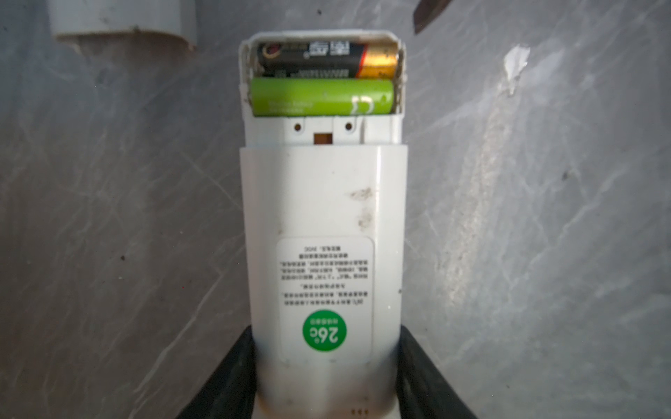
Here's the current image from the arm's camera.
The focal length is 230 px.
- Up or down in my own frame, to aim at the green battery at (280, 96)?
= up
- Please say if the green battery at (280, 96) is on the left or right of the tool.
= left
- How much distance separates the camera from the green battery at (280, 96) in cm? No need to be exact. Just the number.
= 7
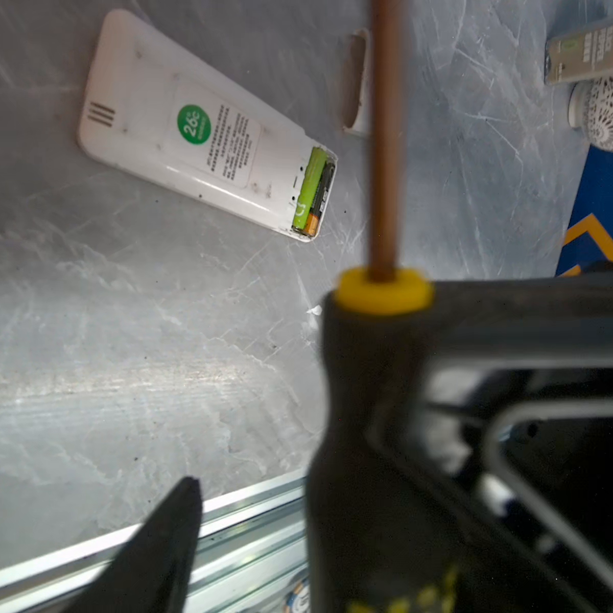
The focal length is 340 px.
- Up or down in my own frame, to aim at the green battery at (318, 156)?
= up
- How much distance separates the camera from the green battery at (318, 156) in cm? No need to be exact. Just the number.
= 20
